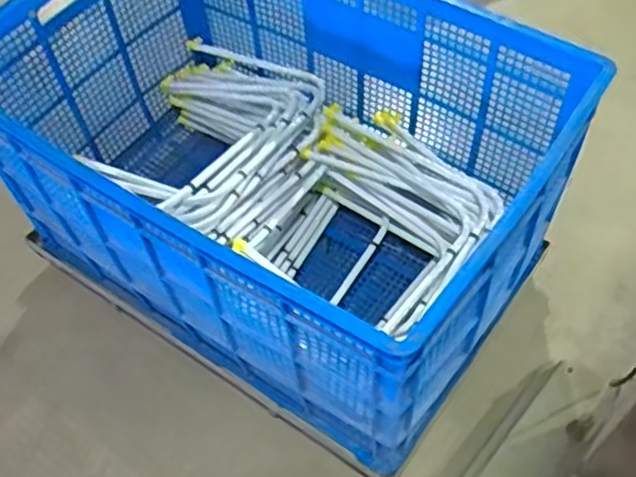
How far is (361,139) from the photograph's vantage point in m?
1.575

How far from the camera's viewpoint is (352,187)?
157.0 centimetres

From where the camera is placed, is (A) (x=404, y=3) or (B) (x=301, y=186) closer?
(A) (x=404, y=3)

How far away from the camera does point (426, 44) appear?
1.355m

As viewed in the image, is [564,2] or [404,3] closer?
[404,3]

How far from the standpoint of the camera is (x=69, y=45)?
1428mm

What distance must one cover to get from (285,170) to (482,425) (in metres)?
0.700

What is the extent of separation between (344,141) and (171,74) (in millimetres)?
481

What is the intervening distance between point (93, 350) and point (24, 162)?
0.478 m

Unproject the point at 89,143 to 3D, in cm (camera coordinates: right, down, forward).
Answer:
(-53.1, -21.6, 161.7)

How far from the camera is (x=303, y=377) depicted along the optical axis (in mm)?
1206

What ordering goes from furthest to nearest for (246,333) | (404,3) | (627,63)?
(627,63), (404,3), (246,333)

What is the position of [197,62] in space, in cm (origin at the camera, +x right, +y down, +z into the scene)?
(-30.1, -43.6, 175.9)

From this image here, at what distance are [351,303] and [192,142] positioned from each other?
0.663 metres

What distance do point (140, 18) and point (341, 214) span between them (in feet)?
2.043

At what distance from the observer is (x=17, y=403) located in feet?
4.974

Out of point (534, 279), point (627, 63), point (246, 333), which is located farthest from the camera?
point (627, 63)

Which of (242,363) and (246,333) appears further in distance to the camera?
(242,363)

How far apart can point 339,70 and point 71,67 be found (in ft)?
1.894

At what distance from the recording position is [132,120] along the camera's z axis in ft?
5.573

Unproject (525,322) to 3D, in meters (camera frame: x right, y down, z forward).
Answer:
(0.473, 0.193, 1.517)

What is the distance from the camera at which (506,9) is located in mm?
2381

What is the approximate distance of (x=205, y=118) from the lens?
6.059 ft
